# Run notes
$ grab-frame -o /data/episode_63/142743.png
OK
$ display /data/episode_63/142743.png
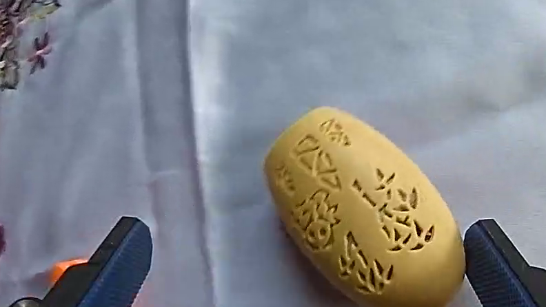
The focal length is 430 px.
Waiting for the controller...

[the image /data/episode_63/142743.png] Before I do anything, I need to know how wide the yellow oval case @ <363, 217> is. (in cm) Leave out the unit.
4.2

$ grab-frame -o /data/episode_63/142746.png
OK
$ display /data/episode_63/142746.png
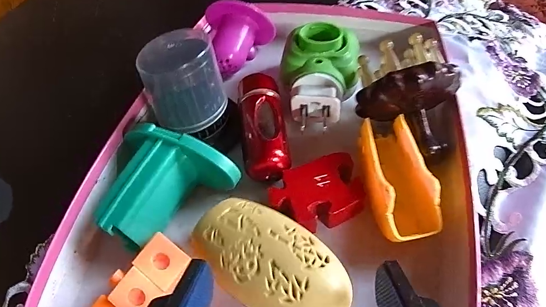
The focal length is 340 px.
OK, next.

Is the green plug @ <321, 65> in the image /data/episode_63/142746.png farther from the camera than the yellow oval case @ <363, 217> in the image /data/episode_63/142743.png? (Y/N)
Y

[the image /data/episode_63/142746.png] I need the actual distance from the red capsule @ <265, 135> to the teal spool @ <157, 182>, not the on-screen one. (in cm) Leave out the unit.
6.1

